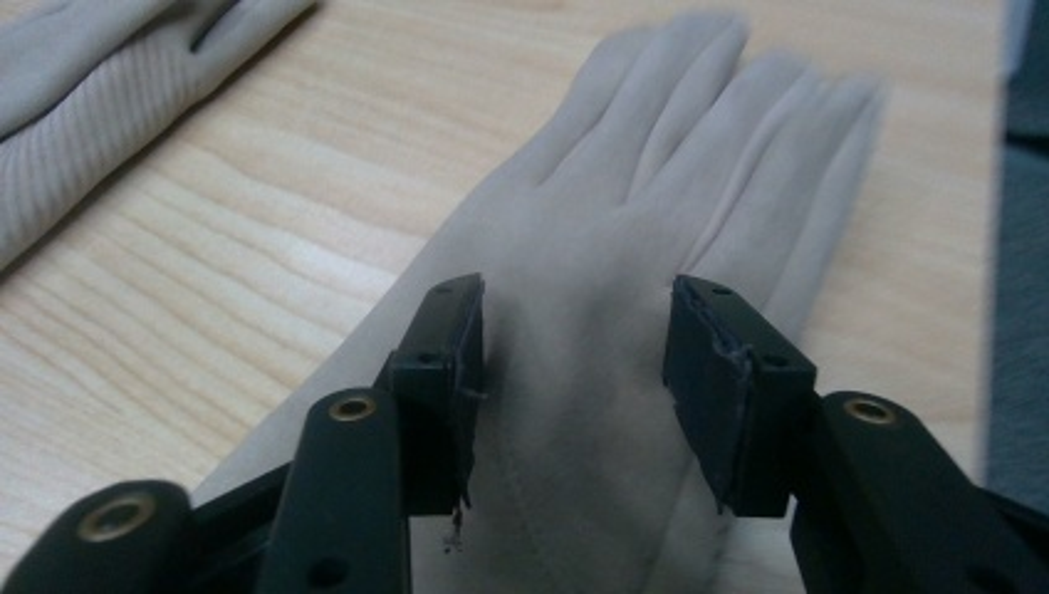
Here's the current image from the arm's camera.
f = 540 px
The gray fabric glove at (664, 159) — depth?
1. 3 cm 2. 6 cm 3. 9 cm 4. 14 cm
4
